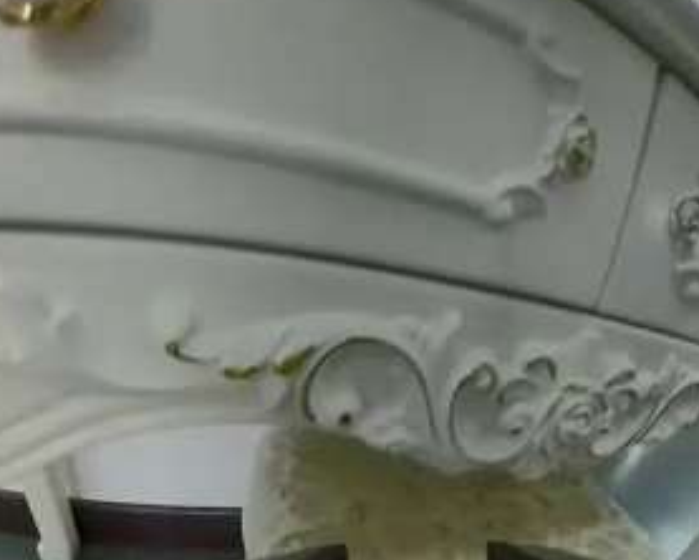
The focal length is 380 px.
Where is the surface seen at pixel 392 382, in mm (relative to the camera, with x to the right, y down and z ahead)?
(13, 33, 119)

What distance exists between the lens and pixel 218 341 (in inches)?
4.03

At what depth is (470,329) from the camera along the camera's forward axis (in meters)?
0.123

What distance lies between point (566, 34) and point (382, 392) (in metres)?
0.139

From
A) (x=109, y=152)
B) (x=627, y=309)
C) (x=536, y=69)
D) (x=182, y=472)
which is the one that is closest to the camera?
(x=109, y=152)

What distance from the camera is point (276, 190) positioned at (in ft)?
0.339

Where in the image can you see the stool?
[379,490]

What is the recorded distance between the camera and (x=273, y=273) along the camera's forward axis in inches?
4.16

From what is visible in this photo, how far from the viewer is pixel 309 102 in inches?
3.97

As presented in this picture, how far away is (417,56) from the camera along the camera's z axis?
10.5cm

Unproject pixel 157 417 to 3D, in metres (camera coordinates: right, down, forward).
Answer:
(-0.058, 0.038, 0.105)

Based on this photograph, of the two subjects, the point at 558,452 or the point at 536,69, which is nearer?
the point at 536,69

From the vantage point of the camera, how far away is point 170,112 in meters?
0.093

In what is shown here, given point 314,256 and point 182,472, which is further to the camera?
point 182,472

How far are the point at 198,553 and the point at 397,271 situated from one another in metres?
0.750

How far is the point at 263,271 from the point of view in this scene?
0.105 m

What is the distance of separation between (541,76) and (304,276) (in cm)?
10.1

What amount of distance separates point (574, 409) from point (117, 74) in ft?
0.632
